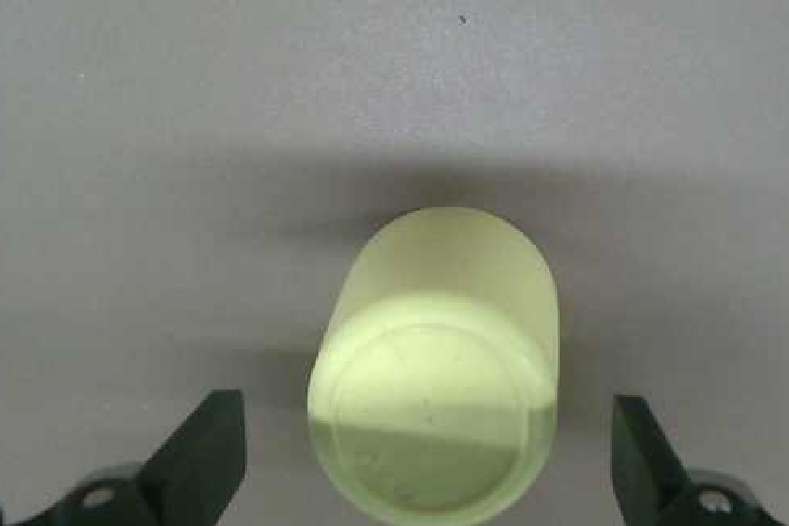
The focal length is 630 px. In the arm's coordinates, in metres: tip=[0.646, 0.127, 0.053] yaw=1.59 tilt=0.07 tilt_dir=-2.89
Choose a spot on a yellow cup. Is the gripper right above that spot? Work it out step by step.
Yellow cup: at (433, 375)
Where the gripper would land: (434, 410)
Offset right in the image ≈ 0.002 m
Offset up in the image ≈ 0.020 m
Image right, in the arm's axes = (cos(yaw), sin(yaw)) = (cos(1.59), sin(1.59)) = (-0.019, 1.000)
Image up, in the arm's axes = (-sin(yaw), cos(yaw)) = (-1.000, -0.019)
Move = offset right × image right + offset up × image up = 0.002 × (-0.019, 1.000) + 0.020 × (-1.000, -0.019) = (-0.020, 0.002) m
Goal = tip + move = (0.646, 0.127) + (-0.020, 0.002) = (0.626, 0.129) m
Length of the move = √((-0.020)² + 0.002²) = 0.02010 m
Lined up (within 0.02 m)? 0.02010 ≥ 0.02, so no
